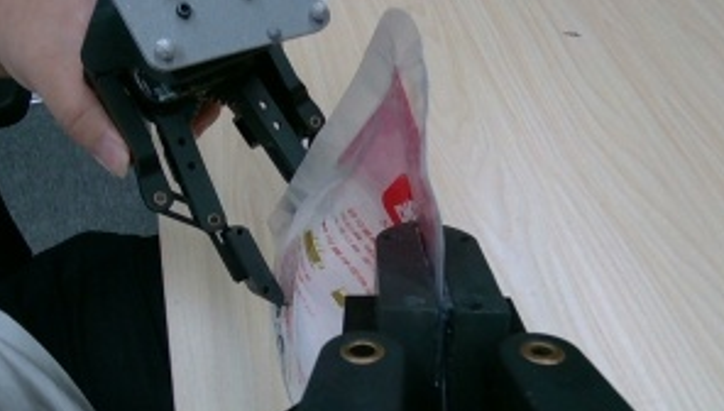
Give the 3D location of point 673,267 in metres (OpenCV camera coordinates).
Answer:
(0.217, 0.043, 0.360)

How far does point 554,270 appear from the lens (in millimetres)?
361

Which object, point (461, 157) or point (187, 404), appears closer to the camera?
point (187, 404)

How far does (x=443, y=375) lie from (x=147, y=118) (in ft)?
0.600

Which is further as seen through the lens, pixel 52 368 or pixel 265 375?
pixel 52 368

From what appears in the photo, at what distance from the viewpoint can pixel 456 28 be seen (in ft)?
1.624

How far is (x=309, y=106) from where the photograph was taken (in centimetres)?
24.5

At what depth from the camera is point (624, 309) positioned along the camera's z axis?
0.344 meters

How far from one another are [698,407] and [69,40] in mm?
387

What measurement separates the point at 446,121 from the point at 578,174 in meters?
0.111

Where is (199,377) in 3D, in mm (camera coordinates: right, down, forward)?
(-101, 107, 327)

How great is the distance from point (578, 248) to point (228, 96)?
0.264 m

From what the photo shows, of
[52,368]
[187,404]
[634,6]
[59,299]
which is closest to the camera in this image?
[187,404]

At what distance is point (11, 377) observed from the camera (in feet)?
1.128

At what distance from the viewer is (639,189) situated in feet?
1.298

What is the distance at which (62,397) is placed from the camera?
35.8 centimetres

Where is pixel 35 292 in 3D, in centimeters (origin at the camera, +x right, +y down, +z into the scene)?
(-25.9, 6.9, 42.3)

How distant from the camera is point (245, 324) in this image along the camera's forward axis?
345 millimetres

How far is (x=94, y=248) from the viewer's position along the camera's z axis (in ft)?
1.531

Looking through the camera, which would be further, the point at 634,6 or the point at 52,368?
the point at 634,6

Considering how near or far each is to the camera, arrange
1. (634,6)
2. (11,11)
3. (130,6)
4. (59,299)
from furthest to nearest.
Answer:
(634,6) > (59,299) > (11,11) > (130,6)

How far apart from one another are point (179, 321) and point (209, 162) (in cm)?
12.9

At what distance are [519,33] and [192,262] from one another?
1.145 ft
